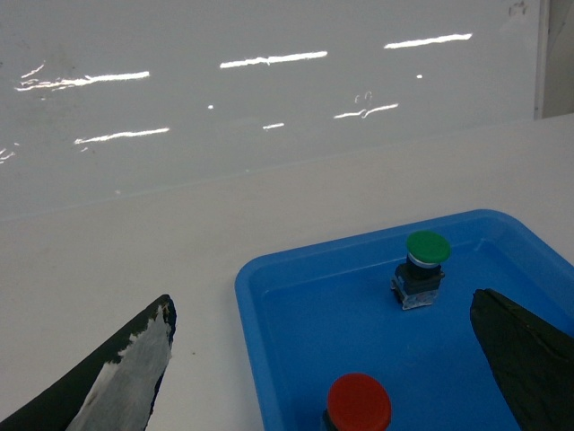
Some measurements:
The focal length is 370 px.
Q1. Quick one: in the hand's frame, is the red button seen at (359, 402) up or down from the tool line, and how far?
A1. down by 12.9 cm

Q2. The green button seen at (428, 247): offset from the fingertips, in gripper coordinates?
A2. right by 10.5 cm, then down by 10.6 cm, then forward by 18.1 cm

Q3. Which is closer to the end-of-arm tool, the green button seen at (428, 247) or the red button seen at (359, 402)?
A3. the red button

